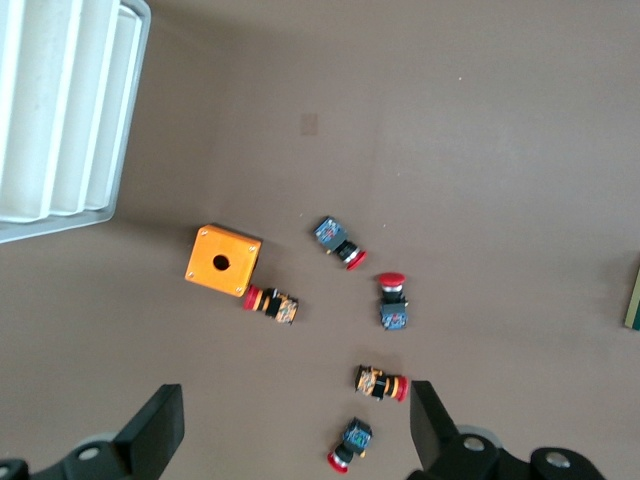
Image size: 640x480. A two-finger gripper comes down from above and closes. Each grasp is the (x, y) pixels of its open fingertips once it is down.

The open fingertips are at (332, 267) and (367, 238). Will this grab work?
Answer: Yes

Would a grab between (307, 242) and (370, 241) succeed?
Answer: Yes

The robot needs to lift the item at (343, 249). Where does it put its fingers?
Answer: [[325, 255], [353, 229]]

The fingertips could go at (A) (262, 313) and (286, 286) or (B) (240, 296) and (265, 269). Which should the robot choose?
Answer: A

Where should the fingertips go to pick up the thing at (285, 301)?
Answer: [[262, 324], [284, 275]]

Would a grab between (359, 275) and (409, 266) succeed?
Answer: No

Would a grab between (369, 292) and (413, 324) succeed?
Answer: Yes

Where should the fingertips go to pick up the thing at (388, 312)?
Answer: [[372, 301], [411, 298]]

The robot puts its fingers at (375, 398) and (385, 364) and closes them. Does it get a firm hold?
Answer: Yes

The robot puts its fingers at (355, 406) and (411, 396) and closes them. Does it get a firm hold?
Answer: No

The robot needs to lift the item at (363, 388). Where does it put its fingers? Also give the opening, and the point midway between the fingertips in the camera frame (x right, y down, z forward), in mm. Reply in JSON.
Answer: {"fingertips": [[351, 386], [408, 376]], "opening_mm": 88, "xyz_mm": [88, 210, 592]}

